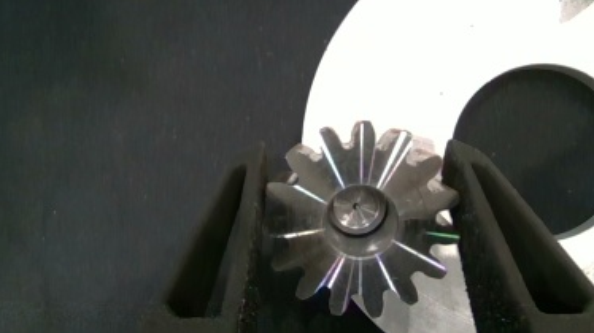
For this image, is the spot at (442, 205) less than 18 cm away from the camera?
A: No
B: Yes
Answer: B
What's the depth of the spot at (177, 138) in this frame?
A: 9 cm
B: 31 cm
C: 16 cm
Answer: C
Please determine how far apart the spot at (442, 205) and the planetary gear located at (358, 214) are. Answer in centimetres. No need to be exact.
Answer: 2 cm
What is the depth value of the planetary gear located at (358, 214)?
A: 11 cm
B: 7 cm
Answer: A
